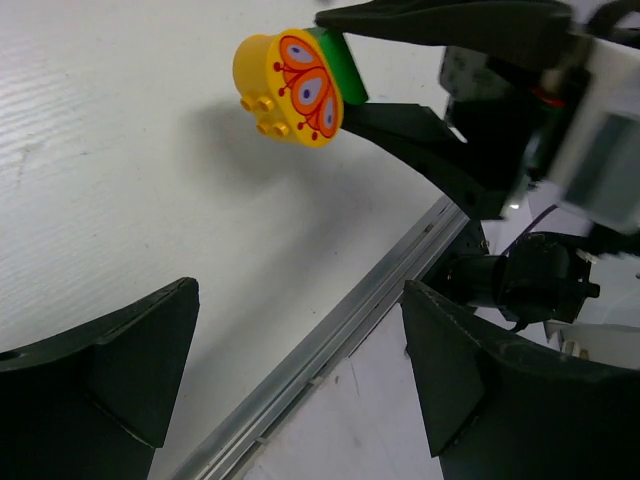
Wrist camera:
(1) Estimate how far from the lens pixel (439, 360) is.
Solution: About 104 mm.
(2) What's the depth of pixel (126, 36) in this frame?
Solution: It's about 236 mm away.
(3) From where this photo was taken, how far away is pixel (546, 176)?
Solution: Somewhere near 176 mm.
(4) At what distance from the camera does pixel (239, 457) appear?
Solution: It's about 290 mm away.
(5) Check whether the distance from the camera to pixel (354, 79) exceeds 100 mm. Answer yes or no.
Solution: Yes.
(6) Tell me: pixel (45, 35) or pixel (379, 241), which is nearer the camera?
Solution: Pixel (45, 35) is closer to the camera.
(7) Length of the straight line joining pixel (45, 35) and pixel (239, 457)?
Solution: roughly 296 mm
